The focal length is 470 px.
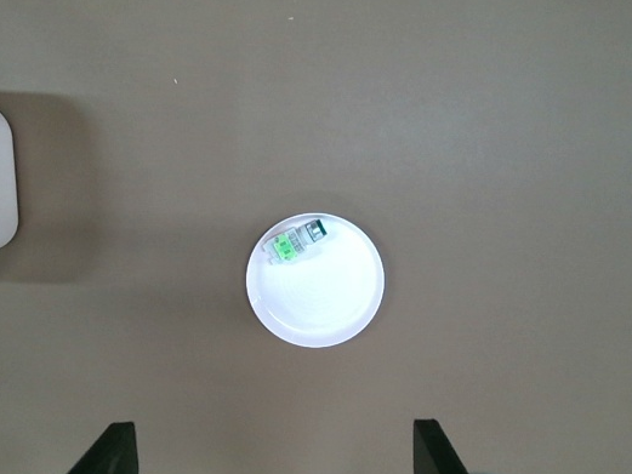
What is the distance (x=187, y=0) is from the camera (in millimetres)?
601

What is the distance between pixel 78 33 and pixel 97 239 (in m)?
0.27

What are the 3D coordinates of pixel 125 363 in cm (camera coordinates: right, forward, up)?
(-27.8, 67.0, -18.4)

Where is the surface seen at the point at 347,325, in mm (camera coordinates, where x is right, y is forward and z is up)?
(43, 644, -122)

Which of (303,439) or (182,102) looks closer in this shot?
(182,102)

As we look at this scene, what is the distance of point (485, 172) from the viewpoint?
621 mm

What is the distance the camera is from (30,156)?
63.2cm

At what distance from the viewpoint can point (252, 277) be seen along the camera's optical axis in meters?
0.64

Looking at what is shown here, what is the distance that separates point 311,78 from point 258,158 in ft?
0.40

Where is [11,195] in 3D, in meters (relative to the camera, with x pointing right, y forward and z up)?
(-0.407, 0.617, 0.055)

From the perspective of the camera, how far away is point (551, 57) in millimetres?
600

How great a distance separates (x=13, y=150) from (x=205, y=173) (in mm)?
265

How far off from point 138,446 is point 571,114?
0.76 metres

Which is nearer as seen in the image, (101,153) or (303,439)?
(101,153)

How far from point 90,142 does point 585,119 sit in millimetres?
647

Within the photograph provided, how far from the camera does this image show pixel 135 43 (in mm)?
609

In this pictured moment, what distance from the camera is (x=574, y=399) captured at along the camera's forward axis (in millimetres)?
660

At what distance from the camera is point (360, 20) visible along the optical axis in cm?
59.9

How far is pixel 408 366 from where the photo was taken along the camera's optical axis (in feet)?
2.16

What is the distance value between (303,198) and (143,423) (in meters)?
0.41
